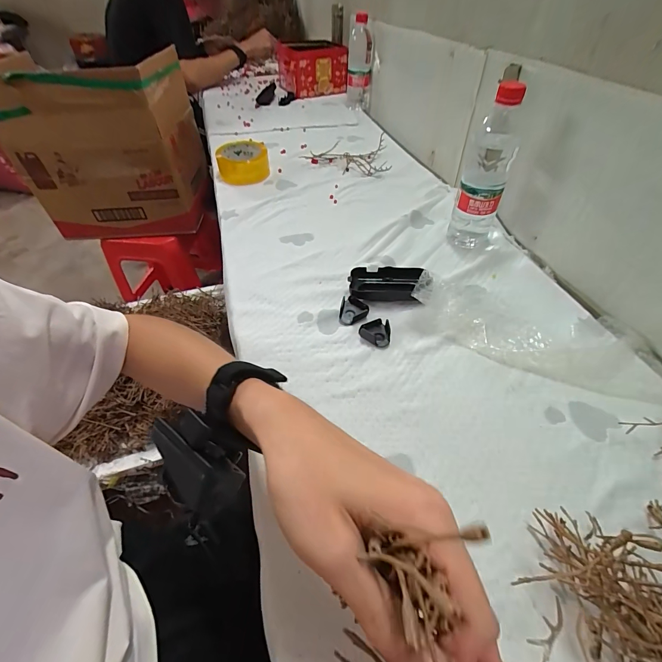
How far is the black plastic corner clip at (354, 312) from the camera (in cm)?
45.2
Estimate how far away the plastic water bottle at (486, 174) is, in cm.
50.0
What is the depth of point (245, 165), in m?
0.729
